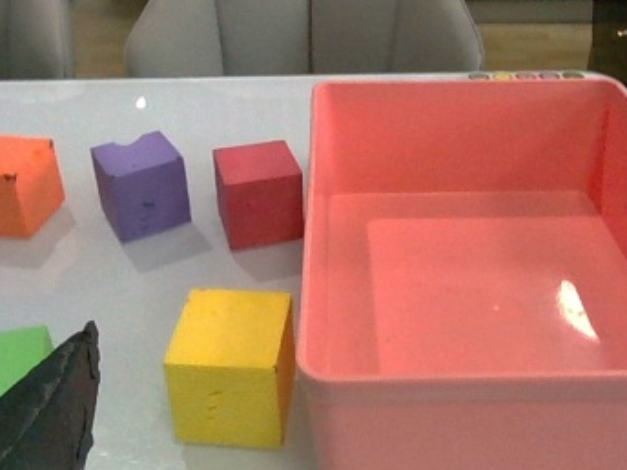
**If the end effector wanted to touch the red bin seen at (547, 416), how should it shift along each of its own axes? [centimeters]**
9.5 cm to the right, 17.9 cm down, 14.7 cm forward

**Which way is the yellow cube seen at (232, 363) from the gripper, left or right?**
left

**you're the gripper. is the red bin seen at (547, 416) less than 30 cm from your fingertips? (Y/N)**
Y

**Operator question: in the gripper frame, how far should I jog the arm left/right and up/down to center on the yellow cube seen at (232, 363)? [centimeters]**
4.9 cm to the left, 20.0 cm down

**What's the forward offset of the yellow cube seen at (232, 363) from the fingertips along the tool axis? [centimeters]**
~19.9 cm

